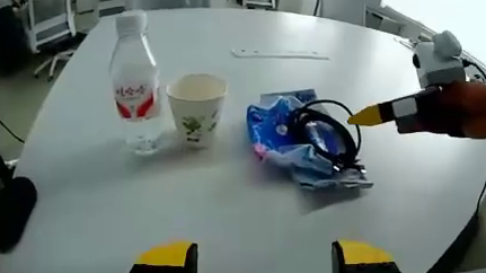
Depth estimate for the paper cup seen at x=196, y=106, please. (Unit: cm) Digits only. 25.4
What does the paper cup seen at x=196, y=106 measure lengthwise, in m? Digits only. 0.089
